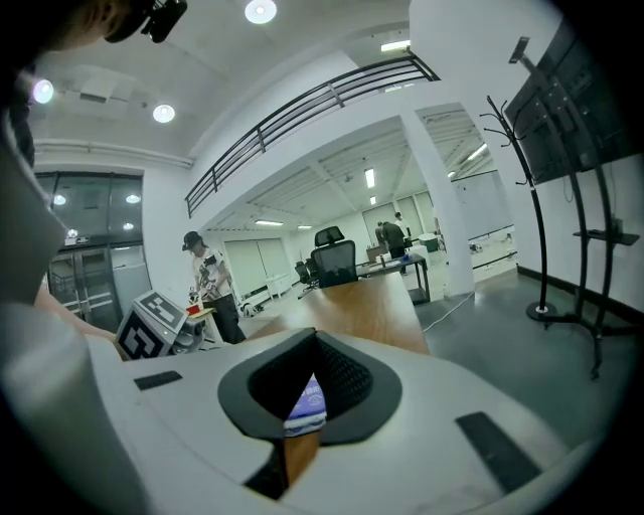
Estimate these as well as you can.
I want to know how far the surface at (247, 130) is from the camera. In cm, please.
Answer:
It's 234.9 cm away.
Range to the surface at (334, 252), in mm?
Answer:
Somewhere near 1629 mm.
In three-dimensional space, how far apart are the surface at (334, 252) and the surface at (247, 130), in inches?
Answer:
About 120.4 in apart.
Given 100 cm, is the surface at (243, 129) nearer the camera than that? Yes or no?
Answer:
No
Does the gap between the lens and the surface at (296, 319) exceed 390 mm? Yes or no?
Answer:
Yes
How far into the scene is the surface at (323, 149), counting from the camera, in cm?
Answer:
Depth: 184.9 cm.
